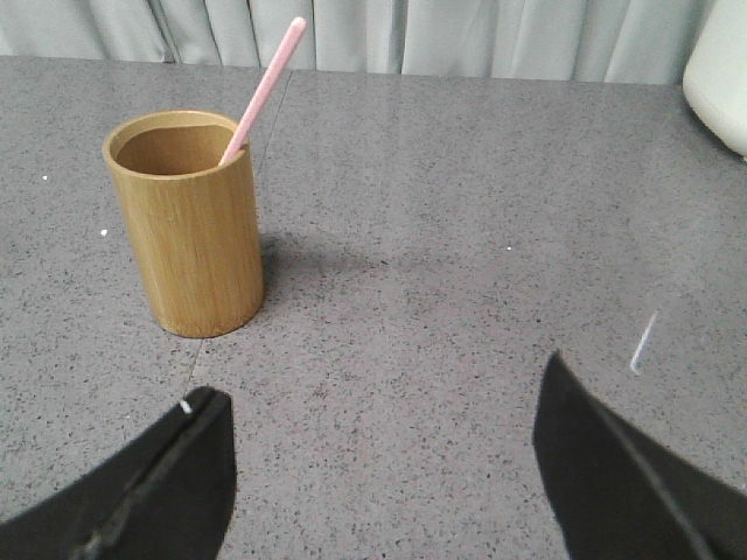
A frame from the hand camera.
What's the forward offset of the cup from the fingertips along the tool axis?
Roughly 21.8 cm ahead of the tips.
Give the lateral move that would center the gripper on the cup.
Looks like 10.7 cm left.
